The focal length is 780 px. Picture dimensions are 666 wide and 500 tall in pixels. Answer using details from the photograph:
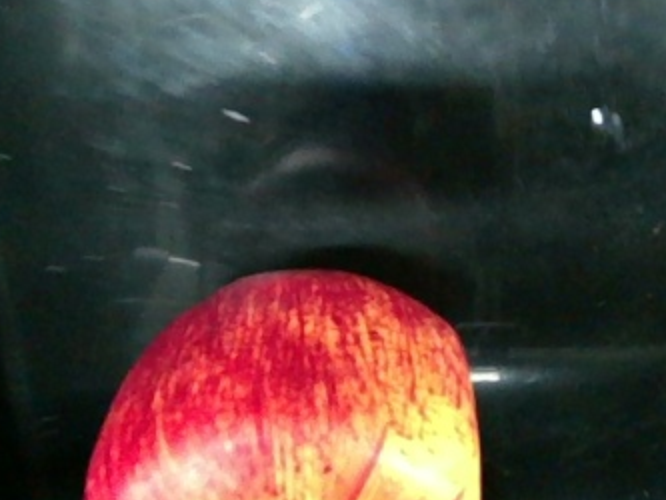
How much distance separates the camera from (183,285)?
0.632 feet

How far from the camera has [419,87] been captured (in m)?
0.171

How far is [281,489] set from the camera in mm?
113

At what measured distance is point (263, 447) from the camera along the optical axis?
0.371 ft

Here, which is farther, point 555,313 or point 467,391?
point 555,313

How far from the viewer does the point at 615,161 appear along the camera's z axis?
0.176m

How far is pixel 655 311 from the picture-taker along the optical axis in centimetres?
18.9

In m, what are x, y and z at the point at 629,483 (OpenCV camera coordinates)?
(0.080, 0.062, 0.209)

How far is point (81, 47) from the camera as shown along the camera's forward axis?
0.171 meters

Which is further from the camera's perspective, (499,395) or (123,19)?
(499,395)

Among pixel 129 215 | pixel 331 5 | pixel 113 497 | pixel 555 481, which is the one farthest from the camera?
pixel 555 481

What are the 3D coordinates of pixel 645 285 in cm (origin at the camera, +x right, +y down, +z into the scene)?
(7.6, 0.8, 18.7)

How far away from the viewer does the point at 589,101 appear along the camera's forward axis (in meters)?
0.170

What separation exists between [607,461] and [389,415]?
114 mm

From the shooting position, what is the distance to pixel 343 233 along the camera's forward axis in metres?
0.185

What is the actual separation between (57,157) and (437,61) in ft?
0.296

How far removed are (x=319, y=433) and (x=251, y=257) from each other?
8.1cm

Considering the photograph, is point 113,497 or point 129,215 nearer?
point 113,497

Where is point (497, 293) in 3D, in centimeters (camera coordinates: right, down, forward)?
(4.0, 1.0, 18.9)

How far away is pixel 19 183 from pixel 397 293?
0.096 metres

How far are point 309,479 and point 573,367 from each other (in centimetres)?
10.6

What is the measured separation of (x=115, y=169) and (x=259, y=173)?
1.32 inches

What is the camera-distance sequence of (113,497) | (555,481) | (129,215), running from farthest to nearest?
1. (555,481)
2. (129,215)
3. (113,497)
